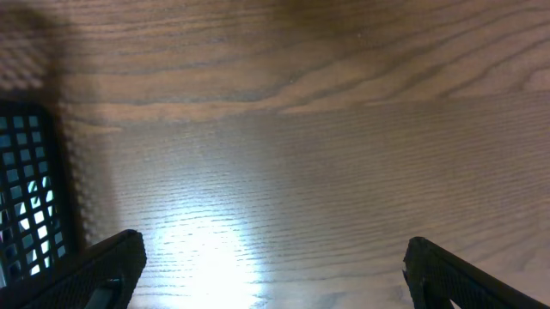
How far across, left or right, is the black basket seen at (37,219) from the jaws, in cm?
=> 18.4 centimetres to the left
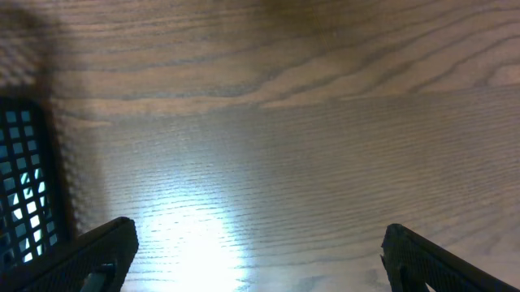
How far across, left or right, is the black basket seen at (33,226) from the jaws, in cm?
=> 18.6 centimetres to the left
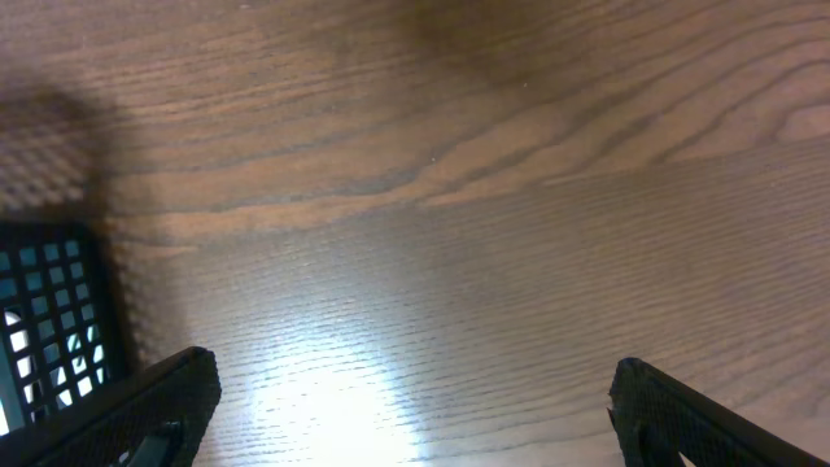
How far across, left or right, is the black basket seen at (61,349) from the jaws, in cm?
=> 18.2 centimetres to the left
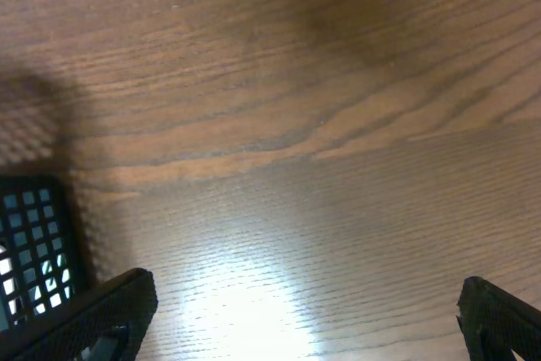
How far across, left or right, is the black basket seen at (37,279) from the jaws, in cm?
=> 18.0 centimetres to the left
